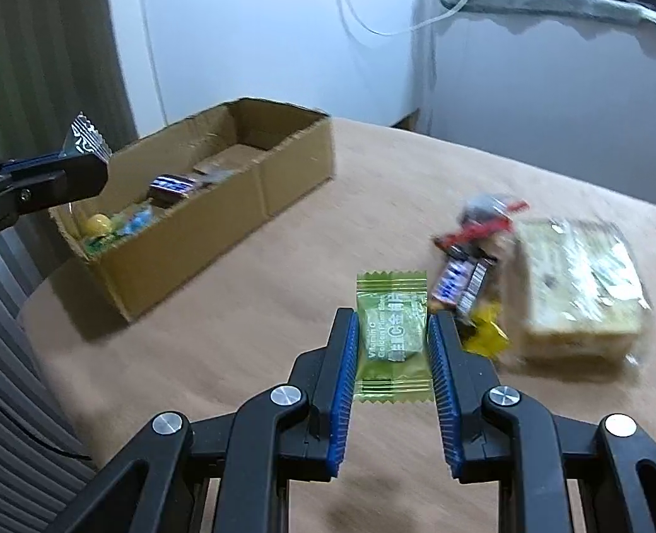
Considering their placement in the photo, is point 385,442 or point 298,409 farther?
point 385,442

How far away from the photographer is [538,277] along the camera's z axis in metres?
0.215

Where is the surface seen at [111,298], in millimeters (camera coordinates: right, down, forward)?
(-153, 26, 243)

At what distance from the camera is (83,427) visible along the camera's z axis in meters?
0.199

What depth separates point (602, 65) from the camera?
520mm

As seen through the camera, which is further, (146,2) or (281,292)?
(146,2)

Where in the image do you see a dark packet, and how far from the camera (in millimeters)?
[482, 219], 246 millimeters

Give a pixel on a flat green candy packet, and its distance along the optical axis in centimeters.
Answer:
(392, 330), 12.1 centimeters

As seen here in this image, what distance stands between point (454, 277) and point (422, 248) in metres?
0.058

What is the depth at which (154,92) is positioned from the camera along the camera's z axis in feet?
1.190

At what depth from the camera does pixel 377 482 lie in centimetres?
16.9

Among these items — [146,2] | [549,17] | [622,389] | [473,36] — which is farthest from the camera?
[473,36]

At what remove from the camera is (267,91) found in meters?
0.500

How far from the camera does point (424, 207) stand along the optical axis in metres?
0.331

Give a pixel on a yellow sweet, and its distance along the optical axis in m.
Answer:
(485, 336), 0.208 m

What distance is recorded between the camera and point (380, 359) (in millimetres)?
117

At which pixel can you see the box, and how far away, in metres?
(210, 229), 0.287 metres

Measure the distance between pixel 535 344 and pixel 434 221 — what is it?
0.495 feet

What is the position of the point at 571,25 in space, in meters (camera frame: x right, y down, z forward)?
(0.442, -0.447, 0.516)

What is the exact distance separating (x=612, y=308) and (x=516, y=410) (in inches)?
6.58

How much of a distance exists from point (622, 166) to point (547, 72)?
250 millimetres

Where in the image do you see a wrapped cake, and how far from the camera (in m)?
(579,298), 0.194 m
